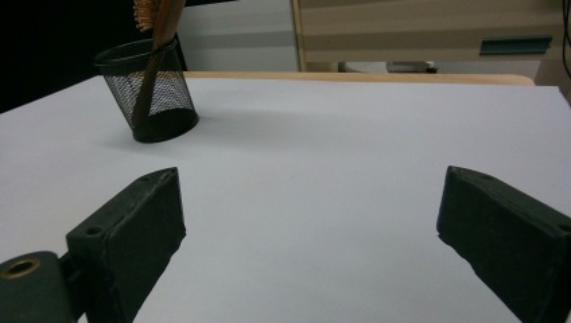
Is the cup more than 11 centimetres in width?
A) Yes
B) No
B) No
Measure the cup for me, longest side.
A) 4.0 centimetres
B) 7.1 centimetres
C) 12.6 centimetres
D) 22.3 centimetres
C) 12.6 centimetres
